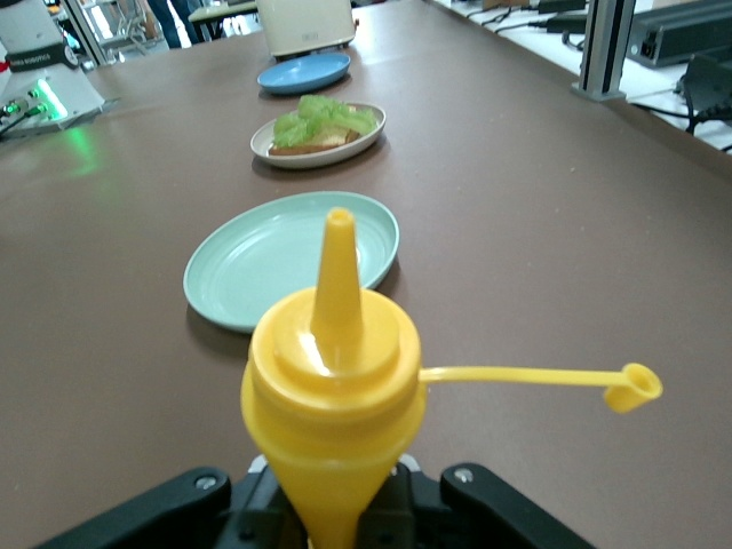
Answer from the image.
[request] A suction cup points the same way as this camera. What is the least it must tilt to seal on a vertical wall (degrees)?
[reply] 38
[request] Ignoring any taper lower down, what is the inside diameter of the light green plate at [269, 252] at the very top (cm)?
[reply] 18.4
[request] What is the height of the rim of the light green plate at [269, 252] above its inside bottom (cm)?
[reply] 2.2
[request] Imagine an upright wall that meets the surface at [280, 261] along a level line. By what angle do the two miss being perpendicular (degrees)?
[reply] 1
